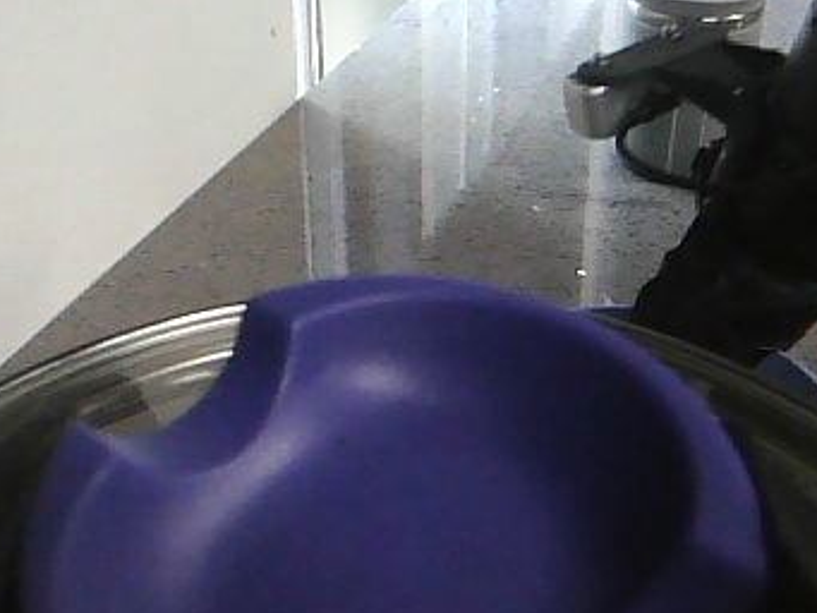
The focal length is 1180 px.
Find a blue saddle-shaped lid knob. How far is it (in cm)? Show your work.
Pixel: (444, 539)
Opposite edges: (29, 529), (760, 529)
Size in pixels = 760 - 29 = 731 px
Real size ≈ 5.5 cm
Distance = focal length · real size / size in pixels = 1180 · 5.5 / 731 = 8.9 cm
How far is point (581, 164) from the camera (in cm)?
78.9
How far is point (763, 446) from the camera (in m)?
0.194
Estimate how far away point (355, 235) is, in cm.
70.7
